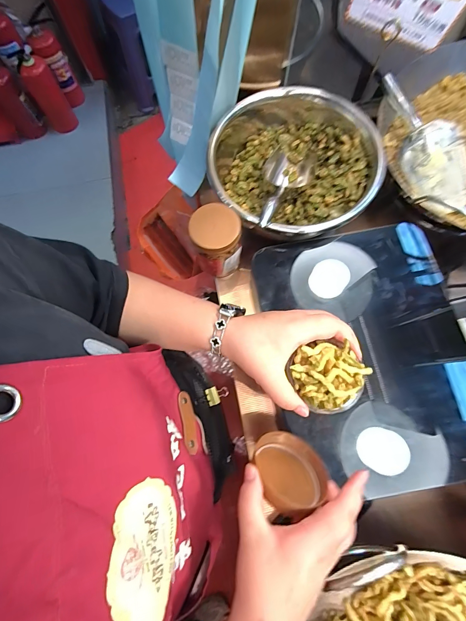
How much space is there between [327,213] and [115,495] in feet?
1.520

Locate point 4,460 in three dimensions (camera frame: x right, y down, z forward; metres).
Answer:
(-0.124, 0.080, 0.161)

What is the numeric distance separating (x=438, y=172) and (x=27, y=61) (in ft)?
4.745

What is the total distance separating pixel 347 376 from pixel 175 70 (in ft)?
1.602

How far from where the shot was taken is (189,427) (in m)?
0.349

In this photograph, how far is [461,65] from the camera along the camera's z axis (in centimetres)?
47.9

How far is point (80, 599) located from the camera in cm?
17.5

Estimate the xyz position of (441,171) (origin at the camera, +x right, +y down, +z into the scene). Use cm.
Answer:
(32.2, -21.8, 45.3)

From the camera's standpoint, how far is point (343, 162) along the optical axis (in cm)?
49.0

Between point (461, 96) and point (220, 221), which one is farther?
point (461, 96)

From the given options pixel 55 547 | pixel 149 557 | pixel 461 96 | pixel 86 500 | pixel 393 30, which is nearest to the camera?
pixel 55 547

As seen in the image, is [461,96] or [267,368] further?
[461,96]

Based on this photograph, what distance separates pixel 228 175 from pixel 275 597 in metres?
0.582

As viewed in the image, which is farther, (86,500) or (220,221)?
(220,221)

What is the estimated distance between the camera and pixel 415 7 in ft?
1.179

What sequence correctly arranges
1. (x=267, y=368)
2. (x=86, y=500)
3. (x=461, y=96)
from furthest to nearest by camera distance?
(x=461, y=96), (x=267, y=368), (x=86, y=500)

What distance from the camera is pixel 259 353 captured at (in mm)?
300

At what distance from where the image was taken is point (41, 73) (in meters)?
1.066

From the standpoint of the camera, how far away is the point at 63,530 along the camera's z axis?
0.579ft

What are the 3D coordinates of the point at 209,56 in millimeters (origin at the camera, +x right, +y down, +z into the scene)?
(-32, -350, 378)

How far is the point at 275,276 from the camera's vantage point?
453 mm

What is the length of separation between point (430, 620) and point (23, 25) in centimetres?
185.7

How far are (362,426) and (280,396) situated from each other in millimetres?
601
